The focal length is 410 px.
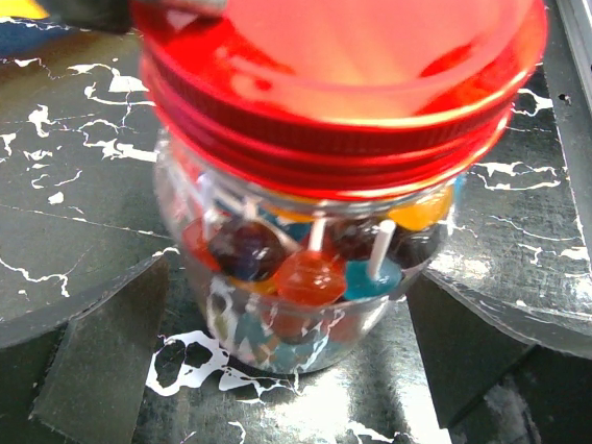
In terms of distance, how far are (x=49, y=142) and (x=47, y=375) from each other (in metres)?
0.167

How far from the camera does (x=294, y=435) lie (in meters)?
0.149

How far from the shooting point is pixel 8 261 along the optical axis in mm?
174

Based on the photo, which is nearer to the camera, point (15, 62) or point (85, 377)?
point (85, 377)

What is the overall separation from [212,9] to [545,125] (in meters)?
0.248

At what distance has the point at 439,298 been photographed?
0.118 m

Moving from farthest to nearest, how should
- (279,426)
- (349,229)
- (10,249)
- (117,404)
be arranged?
(10,249)
(279,426)
(117,404)
(349,229)

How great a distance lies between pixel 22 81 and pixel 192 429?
0.687ft

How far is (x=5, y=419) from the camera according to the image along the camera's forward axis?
0.223ft

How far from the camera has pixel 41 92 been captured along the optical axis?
223 mm

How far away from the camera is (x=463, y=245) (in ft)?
0.639

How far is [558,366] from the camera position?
6.9cm

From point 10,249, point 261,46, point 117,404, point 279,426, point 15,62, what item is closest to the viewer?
point 261,46

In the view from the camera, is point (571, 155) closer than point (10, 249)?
No

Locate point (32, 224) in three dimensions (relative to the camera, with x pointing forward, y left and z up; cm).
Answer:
(18.3, 12.0, -0.1)

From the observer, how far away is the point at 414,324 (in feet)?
0.464

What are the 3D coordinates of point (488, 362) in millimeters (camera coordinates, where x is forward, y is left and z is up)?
(90, -43, -31)

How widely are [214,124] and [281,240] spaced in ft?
0.100

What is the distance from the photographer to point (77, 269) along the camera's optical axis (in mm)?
174

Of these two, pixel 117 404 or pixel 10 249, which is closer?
pixel 117 404

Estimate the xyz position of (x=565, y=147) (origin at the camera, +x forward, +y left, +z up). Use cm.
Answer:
(25.6, -17.2, 4.8)

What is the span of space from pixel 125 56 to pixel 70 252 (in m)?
0.130

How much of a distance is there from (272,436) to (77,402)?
8.2cm
